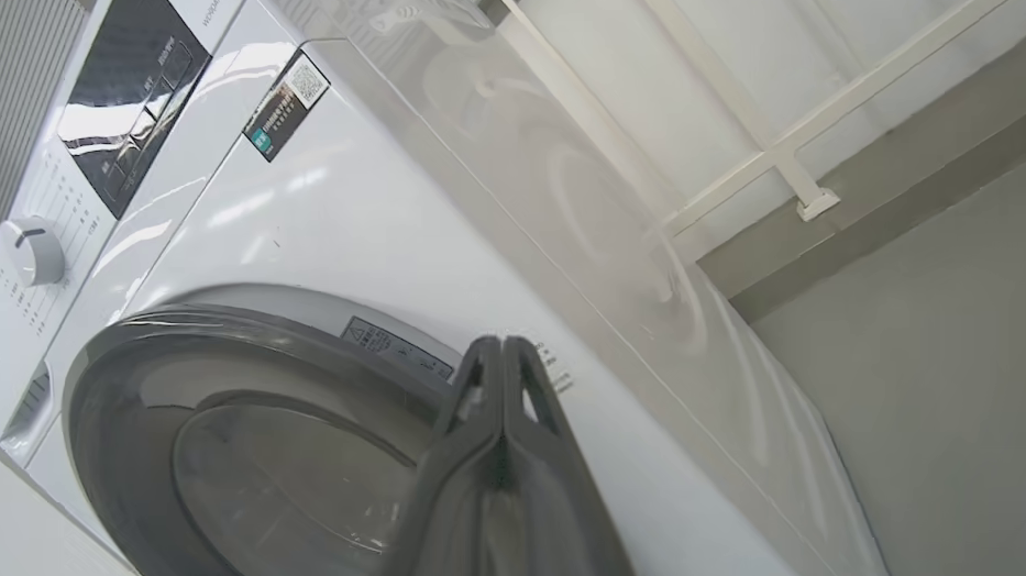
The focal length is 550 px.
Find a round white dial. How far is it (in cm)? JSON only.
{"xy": [31, 250], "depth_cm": 41.0}
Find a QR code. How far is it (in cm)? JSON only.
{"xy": [306, 82], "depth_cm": 30.7}
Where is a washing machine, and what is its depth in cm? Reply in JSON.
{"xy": [399, 232], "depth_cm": 32.4}
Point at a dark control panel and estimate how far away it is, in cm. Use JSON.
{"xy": [130, 90], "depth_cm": 35.3}
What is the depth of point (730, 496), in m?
0.343
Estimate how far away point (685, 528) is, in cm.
35.6
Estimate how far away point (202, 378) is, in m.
0.393
